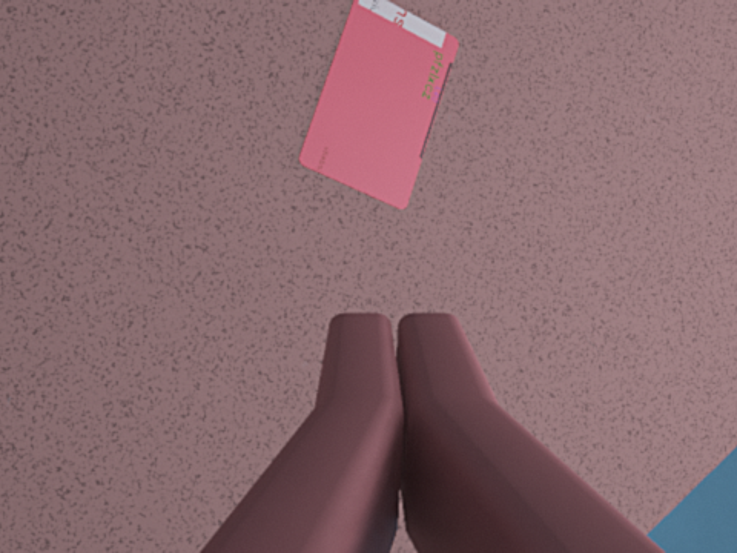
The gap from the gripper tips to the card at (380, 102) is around 26 centimetres.
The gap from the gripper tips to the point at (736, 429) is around 37 centimetres.
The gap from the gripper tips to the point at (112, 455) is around 22 centimetres.
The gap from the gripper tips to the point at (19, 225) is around 22 centimetres.
